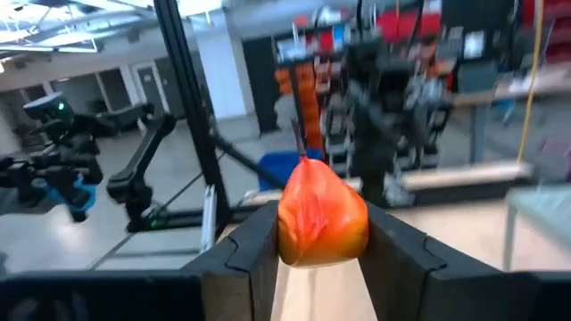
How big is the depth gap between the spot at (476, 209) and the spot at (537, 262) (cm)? 15.7 centimetres
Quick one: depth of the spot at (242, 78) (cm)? 494.9 centimetres
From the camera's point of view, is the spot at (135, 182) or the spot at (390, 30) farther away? The spot at (390, 30)
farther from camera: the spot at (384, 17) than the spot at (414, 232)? Yep
